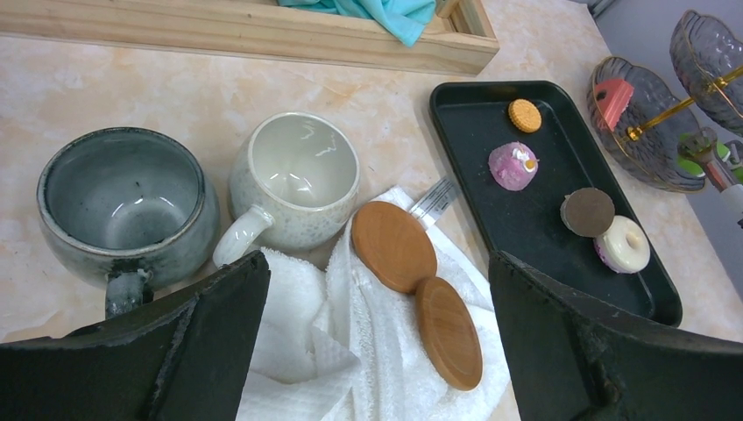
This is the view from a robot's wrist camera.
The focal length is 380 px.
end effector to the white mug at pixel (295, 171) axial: 0.155 m
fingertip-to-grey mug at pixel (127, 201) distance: 0.226 m
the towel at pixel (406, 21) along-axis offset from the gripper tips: 0.328 m
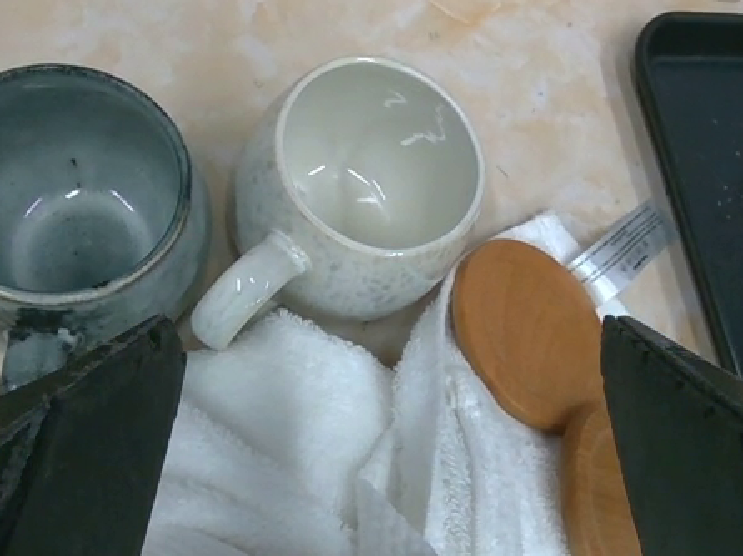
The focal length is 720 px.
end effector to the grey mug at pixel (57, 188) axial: 0.122 m
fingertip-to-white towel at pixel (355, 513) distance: 0.103 m
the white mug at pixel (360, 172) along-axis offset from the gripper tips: 0.150 m
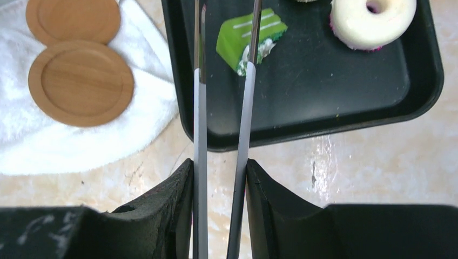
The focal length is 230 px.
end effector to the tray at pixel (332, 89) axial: 0.104 m
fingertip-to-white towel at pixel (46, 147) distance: 0.209 m
